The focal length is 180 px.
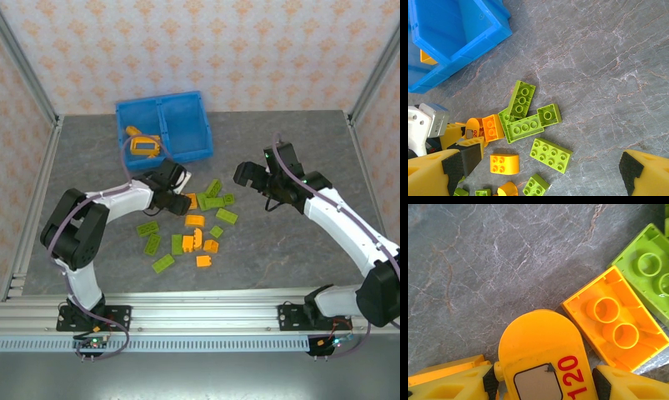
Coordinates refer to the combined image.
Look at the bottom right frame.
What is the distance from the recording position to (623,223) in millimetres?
112

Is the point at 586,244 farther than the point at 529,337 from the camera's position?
Yes

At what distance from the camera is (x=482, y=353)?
0.369 feet

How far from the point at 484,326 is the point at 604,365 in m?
0.072

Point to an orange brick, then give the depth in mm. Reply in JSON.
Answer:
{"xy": [614, 326], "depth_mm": 98}

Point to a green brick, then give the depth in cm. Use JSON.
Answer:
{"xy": [656, 273], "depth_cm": 9.8}

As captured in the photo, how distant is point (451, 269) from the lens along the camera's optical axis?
0.114m

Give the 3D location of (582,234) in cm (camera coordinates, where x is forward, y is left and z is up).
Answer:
(11.2, -2.7, 4.2)

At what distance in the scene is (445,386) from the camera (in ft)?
0.229

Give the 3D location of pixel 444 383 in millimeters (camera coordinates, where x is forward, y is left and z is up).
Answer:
(70, 36, -31)

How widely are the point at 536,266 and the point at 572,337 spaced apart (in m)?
0.053

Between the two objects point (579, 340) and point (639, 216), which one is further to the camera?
point (639, 216)

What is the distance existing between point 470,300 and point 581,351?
0.073m

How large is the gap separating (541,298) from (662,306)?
0.071m

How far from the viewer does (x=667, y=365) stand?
109 millimetres

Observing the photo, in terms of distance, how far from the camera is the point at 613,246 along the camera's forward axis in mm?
112

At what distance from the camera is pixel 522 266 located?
0.371ft

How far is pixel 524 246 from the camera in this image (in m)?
0.113
